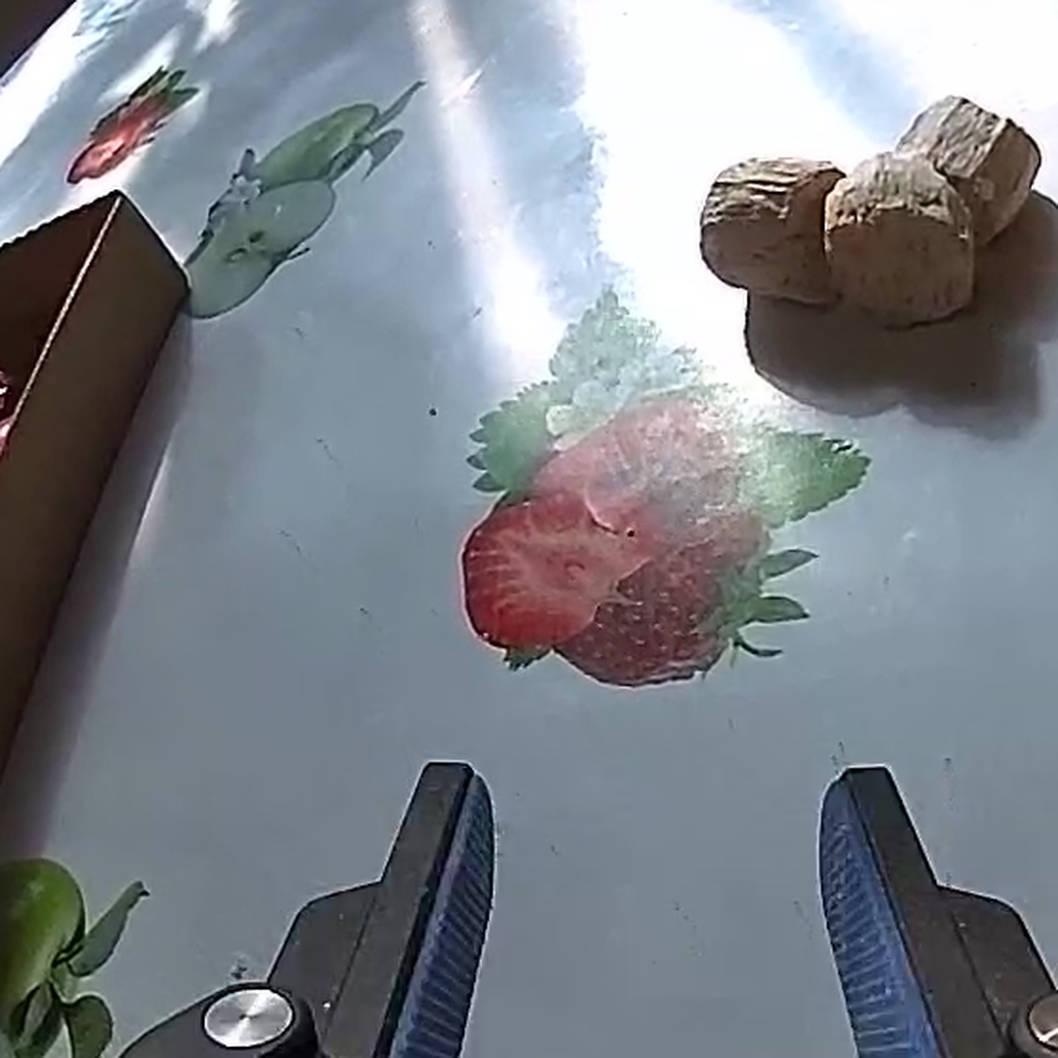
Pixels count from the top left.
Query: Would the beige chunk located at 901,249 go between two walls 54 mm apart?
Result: yes
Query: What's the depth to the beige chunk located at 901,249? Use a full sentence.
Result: The photo places the beige chunk located at 901,249 at a depth of 195 mm.
